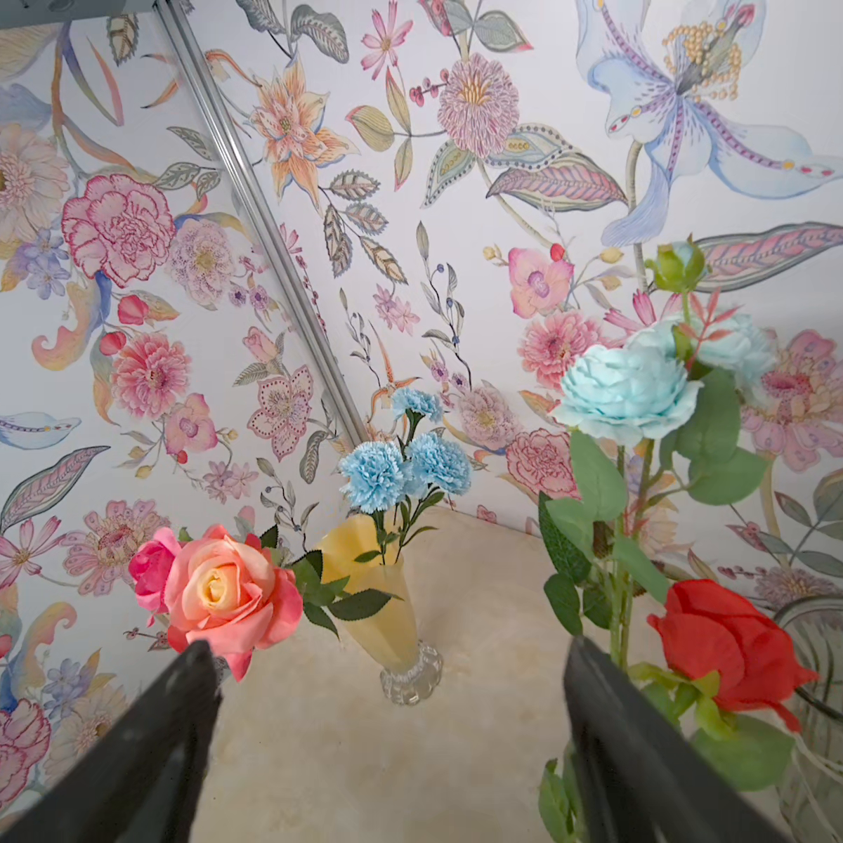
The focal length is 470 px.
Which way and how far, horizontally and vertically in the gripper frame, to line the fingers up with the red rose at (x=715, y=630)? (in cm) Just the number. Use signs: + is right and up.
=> [19, -14]
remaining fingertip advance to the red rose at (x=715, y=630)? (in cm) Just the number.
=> 13
